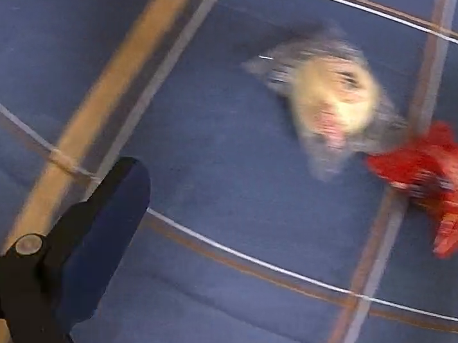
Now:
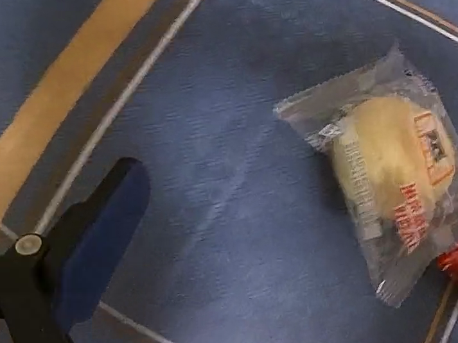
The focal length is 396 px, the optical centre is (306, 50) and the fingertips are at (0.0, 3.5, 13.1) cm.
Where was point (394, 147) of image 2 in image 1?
[321, 82]
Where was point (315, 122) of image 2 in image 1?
[272, 74]
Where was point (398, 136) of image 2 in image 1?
[324, 76]
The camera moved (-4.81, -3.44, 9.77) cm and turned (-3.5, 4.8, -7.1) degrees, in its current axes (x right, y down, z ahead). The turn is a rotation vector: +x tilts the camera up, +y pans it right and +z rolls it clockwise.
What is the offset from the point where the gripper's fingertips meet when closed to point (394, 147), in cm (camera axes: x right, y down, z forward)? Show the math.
Same point in image 1: (321, 82)
Lens distortion: small
With the camera's turn undone = (321, 82) rotated by (3.5, -4.8, 7.1) degrees = (285, 57)
Disparity in x = 285 - 394 = -109 px
Pixels from centre = 285 - 306 = -21 px
Depth = (focal length · move right - pixels from centre · move ahead) / disparity = (396 · (-4.81) - (-21) · 9.77) / (-109) = (-1904.76 - (-205.17)) / (-109) = -1699.59 / (-109) = 15.6 cm
Right of the camera ≈ 3.6 cm
Down from the camera ≈ 4.0 cm
Offset = (right, down, depth) - fingertips = (3.6, 4.0, 15.6) - (0.0, 3.5, 13.1) = (3.6, 0.5, 2.5) cm
Between the fingers? no
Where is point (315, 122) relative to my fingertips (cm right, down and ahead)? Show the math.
Same point in image 1: (272, 74)
Lens distortion: small
With the camera's turn undone = (272, 74) rotated by (3.5, -4.8, 7.1) degrees = (237, 43)
Disparity in y = 43 - 122 = -79 px
Pixels from centre = 43 - 50 = -7 px
Depth = (focal length · move down - pixels from centre · move ahead) / disparity = (396 · (-3.44) - (-7) · 9.77) / (-79) = (-1362.24 - (-68.39)) / (-79) = -1293.85 / (-79) = 16.4 cm
Right of the camera = (x - centre x) · depth / focal length = (315 - 306) · 16.4 / 396 = 0.4 cm
Down from the camera = (y - centre y) · depth / focal length = (122 - 50) · 16.4 / 396 = 3.0 cm
Offset = (right, down, depth) - fingertips = (0.4, 3.0, 16.4) - (0.0, 3.5, 13.1) = (0.4, -0.5, 3.3) cm
Between the fingers? no
